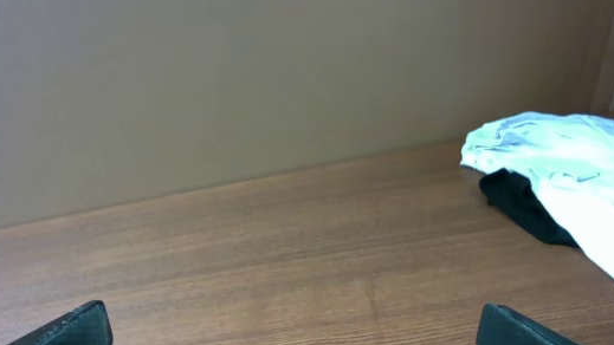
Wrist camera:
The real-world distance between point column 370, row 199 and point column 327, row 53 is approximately 8.5 inches.
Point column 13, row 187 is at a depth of 23.6 inches.
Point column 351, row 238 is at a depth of 17.2 inches.
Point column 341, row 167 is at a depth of 24.0 inches.
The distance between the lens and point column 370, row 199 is 19.9 inches.
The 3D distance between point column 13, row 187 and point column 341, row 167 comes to 20.6 inches.
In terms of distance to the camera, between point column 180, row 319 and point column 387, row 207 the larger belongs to point column 387, row 207.
